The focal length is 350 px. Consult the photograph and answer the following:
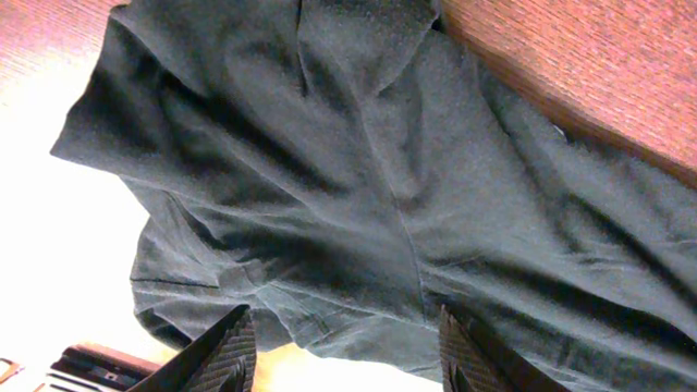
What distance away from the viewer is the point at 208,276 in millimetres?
224

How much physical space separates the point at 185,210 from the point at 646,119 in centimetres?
23.8

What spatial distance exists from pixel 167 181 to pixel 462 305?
182 mm

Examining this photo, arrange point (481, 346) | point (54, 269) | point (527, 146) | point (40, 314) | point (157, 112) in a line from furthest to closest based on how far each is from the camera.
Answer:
point (40, 314) → point (54, 269) → point (527, 146) → point (157, 112) → point (481, 346)

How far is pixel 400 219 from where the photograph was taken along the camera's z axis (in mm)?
194

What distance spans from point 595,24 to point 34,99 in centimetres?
28.2

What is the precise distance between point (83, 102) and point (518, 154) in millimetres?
189

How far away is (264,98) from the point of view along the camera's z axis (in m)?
0.161

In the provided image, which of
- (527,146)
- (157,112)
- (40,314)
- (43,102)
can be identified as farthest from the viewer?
(40,314)

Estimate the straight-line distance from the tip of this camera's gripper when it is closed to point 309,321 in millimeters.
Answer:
155

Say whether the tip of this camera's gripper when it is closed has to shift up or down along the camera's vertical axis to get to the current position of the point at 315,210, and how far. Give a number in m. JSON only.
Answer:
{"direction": "up", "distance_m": 0.026}

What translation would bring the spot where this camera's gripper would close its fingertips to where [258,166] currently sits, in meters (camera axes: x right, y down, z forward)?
(-0.043, -0.049, 0.076)

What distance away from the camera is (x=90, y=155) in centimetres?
13.9

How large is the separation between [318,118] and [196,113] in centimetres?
5.5

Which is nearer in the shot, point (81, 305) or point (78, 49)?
point (78, 49)

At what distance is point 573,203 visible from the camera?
0.184 meters

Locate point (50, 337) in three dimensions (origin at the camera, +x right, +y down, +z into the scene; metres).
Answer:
(-0.269, 0.126, 0.315)

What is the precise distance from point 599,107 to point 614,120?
1.1 centimetres

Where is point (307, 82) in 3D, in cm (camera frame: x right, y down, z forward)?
(-1.8, -5.0, 15.5)

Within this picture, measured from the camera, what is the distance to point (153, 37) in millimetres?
139

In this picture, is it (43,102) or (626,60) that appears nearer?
(626,60)

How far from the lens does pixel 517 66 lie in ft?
0.524

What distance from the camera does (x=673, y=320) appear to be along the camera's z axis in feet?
0.697

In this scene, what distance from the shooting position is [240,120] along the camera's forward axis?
16.6cm

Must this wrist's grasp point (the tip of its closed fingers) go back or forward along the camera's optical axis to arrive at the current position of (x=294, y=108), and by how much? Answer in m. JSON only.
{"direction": "forward", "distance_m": 0.067}

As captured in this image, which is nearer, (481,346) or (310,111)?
(481,346)

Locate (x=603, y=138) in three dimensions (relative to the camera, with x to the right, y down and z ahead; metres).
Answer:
(0.125, -0.029, 0.172)
